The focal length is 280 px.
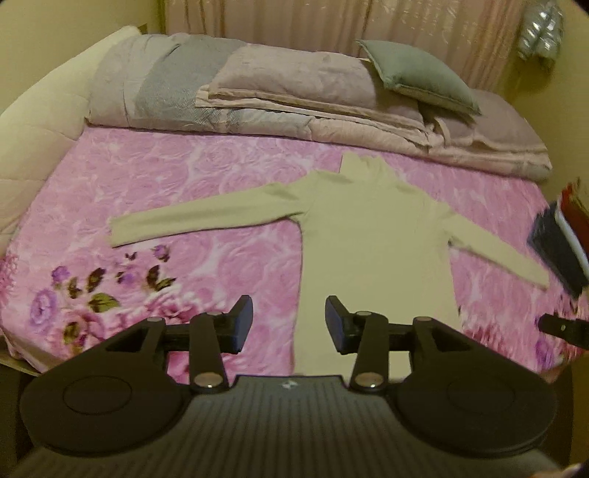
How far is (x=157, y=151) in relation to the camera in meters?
0.750

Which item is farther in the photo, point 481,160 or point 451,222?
point 481,160

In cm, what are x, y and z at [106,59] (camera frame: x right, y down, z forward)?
(-71.8, -69.3, 74.1)

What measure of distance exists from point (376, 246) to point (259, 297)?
0.932ft

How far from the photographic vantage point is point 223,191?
67.4 cm

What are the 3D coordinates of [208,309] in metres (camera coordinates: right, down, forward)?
(-0.151, 0.138, 0.490)

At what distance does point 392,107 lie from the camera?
29.96 inches

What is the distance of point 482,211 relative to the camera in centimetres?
73.9

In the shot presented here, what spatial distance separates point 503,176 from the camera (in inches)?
34.45

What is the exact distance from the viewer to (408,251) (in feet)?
1.988

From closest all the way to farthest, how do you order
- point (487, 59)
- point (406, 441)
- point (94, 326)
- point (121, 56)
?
point (406, 441), point (94, 326), point (121, 56), point (487, 59)

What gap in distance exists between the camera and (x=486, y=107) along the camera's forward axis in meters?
0.851

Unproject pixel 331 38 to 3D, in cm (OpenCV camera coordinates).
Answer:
(28.2, -131.9, 149.5)

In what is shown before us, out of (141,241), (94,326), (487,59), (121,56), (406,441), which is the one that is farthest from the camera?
(487,59)

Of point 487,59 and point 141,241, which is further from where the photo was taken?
point 487,59

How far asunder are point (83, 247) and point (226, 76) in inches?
24.70

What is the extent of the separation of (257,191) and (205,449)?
26.00 inches

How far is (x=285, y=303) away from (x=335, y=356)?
0.137m

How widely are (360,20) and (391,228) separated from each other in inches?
61.86

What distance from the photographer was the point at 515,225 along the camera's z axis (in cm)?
72.0

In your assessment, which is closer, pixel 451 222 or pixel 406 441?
pixel 406 441

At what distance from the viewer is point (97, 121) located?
0.784 m

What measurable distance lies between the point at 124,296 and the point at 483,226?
3.160 feet
